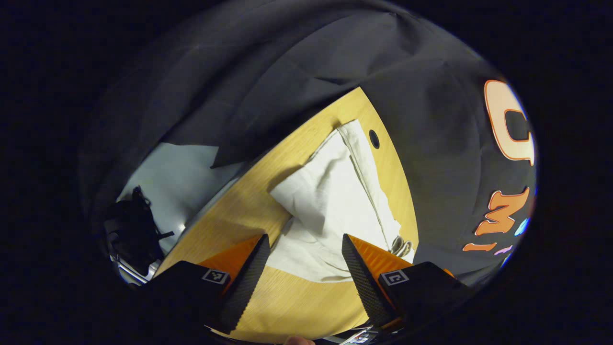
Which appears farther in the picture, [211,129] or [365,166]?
[211,129]

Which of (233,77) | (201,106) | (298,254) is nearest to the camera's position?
(298,254)

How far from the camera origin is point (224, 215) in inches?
4.75

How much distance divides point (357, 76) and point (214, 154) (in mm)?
856

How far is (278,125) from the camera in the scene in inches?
19.80

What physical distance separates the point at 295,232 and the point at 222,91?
521mm

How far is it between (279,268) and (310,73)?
0.459 m

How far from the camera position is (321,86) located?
363 millimetres

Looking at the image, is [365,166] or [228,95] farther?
[228,95]

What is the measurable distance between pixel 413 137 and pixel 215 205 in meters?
0.548

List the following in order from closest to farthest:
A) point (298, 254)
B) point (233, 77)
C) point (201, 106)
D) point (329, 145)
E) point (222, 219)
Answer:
point (222, 219), point (298, 254), point (329, 145), point (233, 77), point (201, 106)

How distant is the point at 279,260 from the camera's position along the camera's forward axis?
14.6 centimetres

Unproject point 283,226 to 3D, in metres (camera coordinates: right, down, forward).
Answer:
(-0.024, 0.065, 0.159)

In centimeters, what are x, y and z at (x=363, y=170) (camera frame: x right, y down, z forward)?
(10.1, -0.9, 25.3)

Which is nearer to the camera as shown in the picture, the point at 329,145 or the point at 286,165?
the point at 286,165

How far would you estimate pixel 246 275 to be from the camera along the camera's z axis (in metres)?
0.071

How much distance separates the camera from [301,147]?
0.196m

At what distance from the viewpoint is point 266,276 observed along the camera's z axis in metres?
0.133

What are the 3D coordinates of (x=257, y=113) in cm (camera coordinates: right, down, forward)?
(-15.4, -22.6, 44.3)

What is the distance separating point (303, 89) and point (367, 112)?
0.633ft

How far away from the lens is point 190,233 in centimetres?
9.6

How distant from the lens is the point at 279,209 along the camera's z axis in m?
0.160

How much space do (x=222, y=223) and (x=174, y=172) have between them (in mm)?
828
